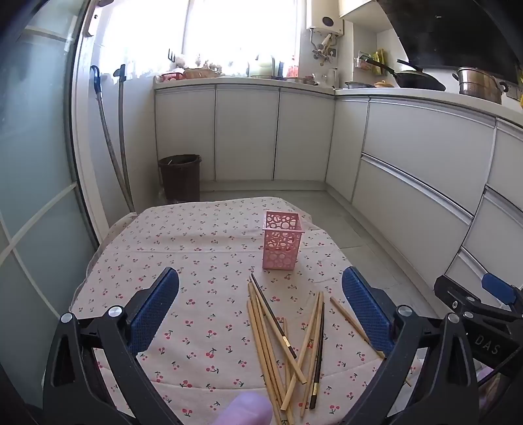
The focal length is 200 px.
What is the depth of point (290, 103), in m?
1.163
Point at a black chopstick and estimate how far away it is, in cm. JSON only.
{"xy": [260, 291], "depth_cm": 35.6}
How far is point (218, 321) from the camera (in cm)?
29.3
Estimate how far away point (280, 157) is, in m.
1.339
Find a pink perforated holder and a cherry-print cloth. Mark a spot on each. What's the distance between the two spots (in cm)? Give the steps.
Pink perforated holder: pixel (284, 253), depth ~ 39.0 cm
Cherry-print cloth: pixel (200, 359), depth ~ 22.6 cm
Offset in the image plane ~ 18.9 cm
Depth offset = 39.0 - 22.6 = 16.4 cm
Straight-line distance = sqrt(offset in the image plane**2 + depth offset**2) = sqrt(18.9**2 + 16.4**2) = 25.0 cm
